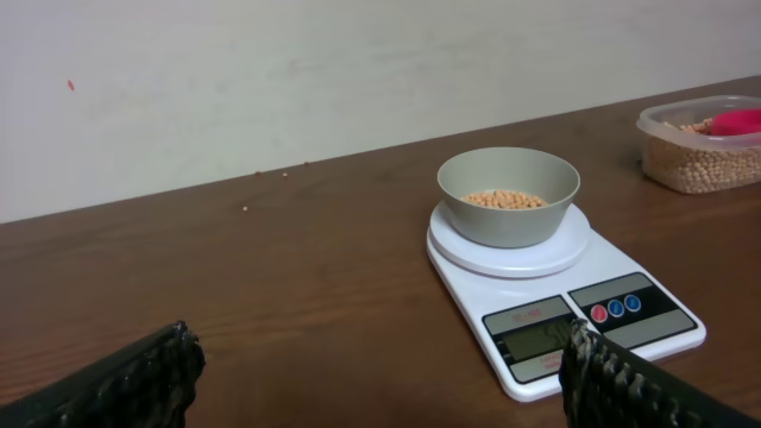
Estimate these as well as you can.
To grasp the scale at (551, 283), the jaws have to slide right.
Looking down the gripper's axis, the fingertips are behind the scale by 0.18 m.
Compared with the fingertips, the bowl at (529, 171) sits off to the side by 0.14 m right.
The approach depth from the fingertips to the bowl is about 0.28 m.
